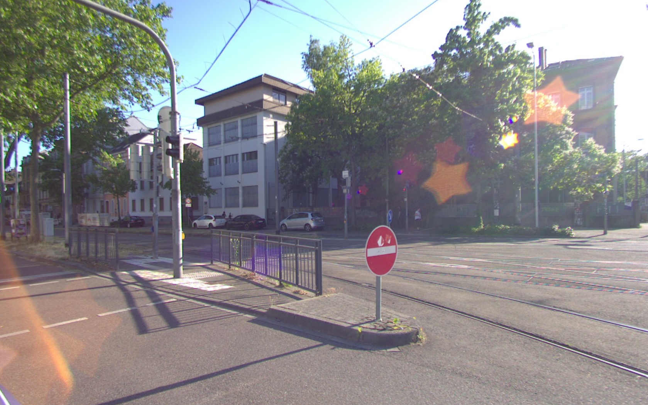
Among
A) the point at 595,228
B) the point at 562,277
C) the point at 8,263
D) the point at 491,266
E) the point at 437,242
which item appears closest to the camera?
the point at 562,277

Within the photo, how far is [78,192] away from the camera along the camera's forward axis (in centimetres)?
6499

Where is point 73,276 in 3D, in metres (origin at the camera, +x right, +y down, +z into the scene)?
(-5.99, 1.73, 8.97)

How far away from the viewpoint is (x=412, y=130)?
2550 centimetres

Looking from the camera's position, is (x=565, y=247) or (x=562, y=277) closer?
(x=562, y=277)

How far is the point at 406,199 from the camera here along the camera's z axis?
30.5 m

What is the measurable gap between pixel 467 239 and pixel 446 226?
507 centimetres

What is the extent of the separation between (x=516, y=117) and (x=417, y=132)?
564 centimetres

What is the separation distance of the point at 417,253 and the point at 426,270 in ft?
13.0

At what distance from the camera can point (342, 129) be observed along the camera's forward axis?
85.7ft

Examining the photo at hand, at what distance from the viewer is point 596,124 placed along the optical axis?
128 ft

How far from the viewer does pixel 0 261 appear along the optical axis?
12.4m

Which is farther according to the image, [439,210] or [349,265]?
[439,210]

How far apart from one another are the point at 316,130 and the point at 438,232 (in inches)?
470

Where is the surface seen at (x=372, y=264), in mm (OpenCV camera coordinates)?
(1352, 1695, 10831)

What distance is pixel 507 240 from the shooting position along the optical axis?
18452 millimetres

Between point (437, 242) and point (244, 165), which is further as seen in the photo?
point (244, 165)

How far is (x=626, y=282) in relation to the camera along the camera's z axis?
7.76 metres

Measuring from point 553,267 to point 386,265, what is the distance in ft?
13.3

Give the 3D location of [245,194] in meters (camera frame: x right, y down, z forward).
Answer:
(-8.92, -0.92, 43.14)

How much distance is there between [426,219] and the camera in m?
29.9

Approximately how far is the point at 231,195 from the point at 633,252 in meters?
38.1

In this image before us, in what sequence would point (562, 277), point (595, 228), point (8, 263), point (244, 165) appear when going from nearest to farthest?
point (562, 277)
point (8, 263)
point (595, 228)
point (244, 165)
